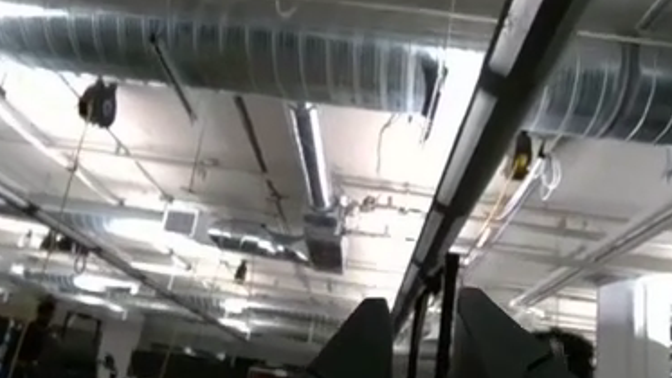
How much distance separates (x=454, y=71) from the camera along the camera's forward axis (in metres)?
2.514

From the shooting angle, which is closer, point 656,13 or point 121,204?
point 656,13

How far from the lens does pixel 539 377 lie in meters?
0.070

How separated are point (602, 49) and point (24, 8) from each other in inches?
98.41

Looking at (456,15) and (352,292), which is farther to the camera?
(352,292)

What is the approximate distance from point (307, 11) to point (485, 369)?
8.388ft

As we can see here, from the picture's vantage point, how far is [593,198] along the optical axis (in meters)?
4.303

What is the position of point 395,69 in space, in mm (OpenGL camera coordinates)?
(255, 512, -2546)

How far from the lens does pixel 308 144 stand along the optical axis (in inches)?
146.58

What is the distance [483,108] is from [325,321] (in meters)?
3.928

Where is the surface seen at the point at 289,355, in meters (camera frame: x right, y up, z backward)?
(-0.445, -1.583, -5.459)

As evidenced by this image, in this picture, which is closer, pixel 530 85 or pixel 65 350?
pixel 530 85

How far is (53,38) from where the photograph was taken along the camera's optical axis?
2674 millimetres

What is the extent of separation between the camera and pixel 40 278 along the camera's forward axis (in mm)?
5342

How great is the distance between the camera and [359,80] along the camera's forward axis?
2.620 meters

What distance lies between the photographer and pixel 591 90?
245.9cm

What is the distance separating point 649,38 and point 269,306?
13.371 ft

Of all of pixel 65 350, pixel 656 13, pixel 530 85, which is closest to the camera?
pixel 530 85

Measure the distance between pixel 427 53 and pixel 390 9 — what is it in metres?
0.256

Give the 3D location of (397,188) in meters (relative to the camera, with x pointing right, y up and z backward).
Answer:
(0.460, 0.002, -4.413)

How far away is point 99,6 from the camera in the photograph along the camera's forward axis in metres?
2.585

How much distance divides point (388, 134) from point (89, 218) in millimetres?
3110

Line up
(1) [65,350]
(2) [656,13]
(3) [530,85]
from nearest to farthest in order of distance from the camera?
(3) [530,85], (2) [656,13], (1) [65,350]
